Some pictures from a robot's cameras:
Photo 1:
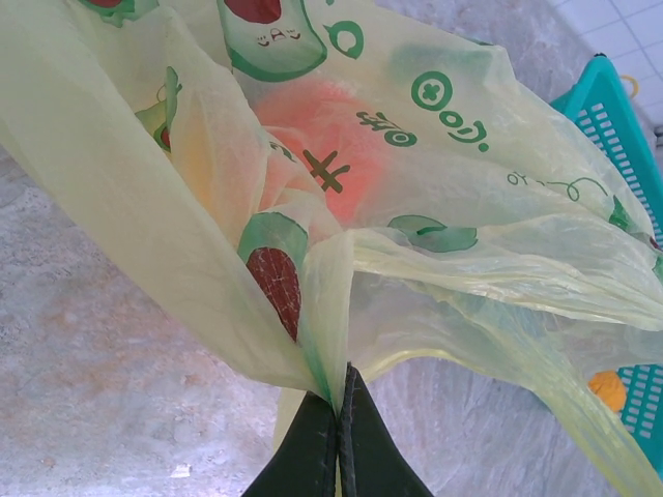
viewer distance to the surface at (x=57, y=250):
21.3 centimeters
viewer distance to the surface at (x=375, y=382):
33.1 centimeters
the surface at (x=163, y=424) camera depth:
24.0 centimeters
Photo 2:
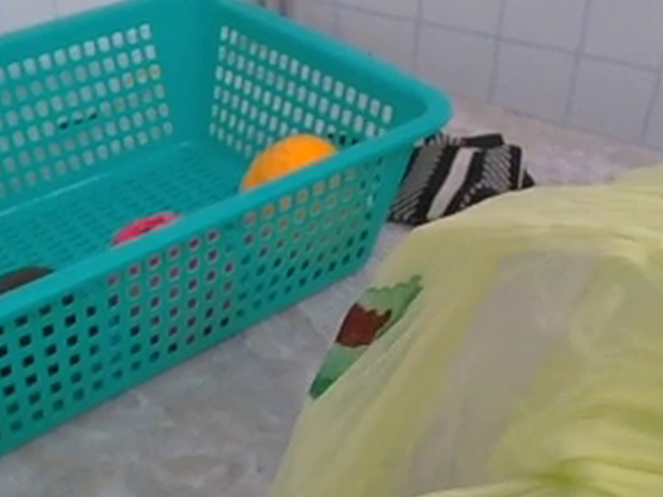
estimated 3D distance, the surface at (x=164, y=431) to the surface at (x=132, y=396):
3.1 centimeters
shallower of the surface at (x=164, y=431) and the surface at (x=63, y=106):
the surface at (x=164, y=431)
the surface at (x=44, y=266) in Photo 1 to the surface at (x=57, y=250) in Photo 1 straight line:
1.0 centimeters
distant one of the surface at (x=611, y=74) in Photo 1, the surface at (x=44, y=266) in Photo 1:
the surface at (x=611, y=74) in Photo 1
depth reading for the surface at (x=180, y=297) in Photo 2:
42.9 centimeters
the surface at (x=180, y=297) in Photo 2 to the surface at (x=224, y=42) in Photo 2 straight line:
24.9 centimeters
